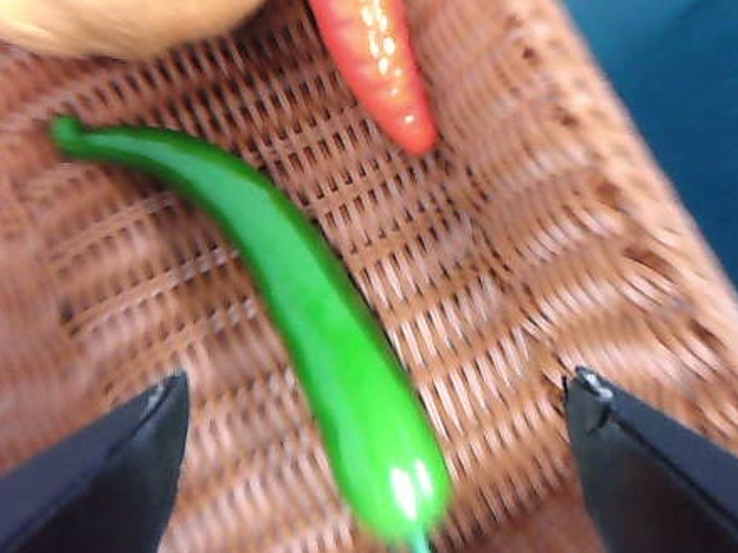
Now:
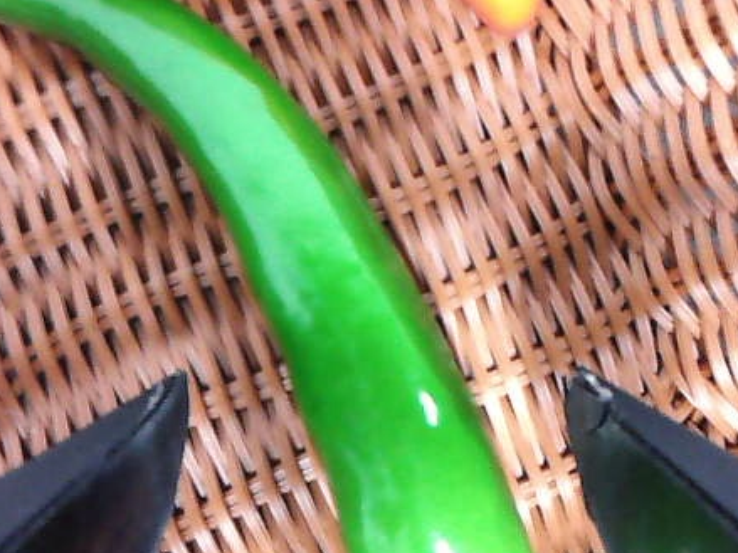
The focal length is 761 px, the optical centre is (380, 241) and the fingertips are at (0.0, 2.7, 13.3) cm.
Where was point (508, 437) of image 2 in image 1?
[436, 411]
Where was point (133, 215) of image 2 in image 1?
[187, 280]
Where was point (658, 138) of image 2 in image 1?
[511, 215]
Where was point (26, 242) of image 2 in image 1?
[117, 301]
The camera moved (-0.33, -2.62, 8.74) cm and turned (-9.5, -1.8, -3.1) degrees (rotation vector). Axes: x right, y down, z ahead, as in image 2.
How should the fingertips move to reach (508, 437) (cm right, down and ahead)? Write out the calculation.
Match in image 1: (436, 411)
Lens distortion: small
Corrected for the turn = (436, 411) rotated by (9.5, 1.8, 3.1) degrees = (453, 286)
Disparity in y = 286 - 437 = -151 px
Pixels from centre = 286 - 241 = 45 px
Depth = (focal length × move down - pixels from centre × move ahead) / disparity = (761 × (-2.62) - 45 × 8.74) / (-151) = (-1993.82 - 393.3) / (-151) = -2387.12 / (-151) = 15.8 cm
Right of the camera = (x - centre x) × depth / focal length = (508 - 380) × 15.8 / 761 = 2.7 cm
Down from the camera = (y - centre y) × depth / focal length = (437 - 241) × 15.8 / 761 = 4.1 cm
From the fingertips = (right, down, depth) - fingertips = (2.7, 4.1, 15.8) - (0.0, 2.7, 13.3) = (2.7, 1.4, 2.5) cm
Would closing now pinch that exact spot? no
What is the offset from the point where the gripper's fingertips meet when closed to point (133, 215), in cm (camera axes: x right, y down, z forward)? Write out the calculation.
Match in image 1: (187, 280)
Lens distortion: small
Corrected for the turn = (187, 280) rotated by (9.5, 1.8, 3.1) degrees = (213, 144)
Disparity in x = 213 - 133 = 80 px
Pixels from centre = 213 - 380 = -167 px
Depth = (focal length × move right - pixels from centre × move ahead) / disparity = (761 × (-0.33) - (-167) × 8.74) / 80 = (-251.13 - (-1459.58)) / 80 = 1208.45 / 80 = 15.1 cm
Right of the camera = (x - centre x) × depth / focal length = (133 - 380) × 15.1 / 761 = -4.9 cm
Down from the camera = (y - centre y) × depth / focal length = (215 - 241) × 15.1 / 761 = -0.5 cm
From the fingertips = (right, down, depth) - fingertips = (-4.9, -0.5, 15.1) - (0.0, 2.7, 13.3) = (-4.9, -3.2, 1.8) cm
Would closing now pinch that exact spot? no
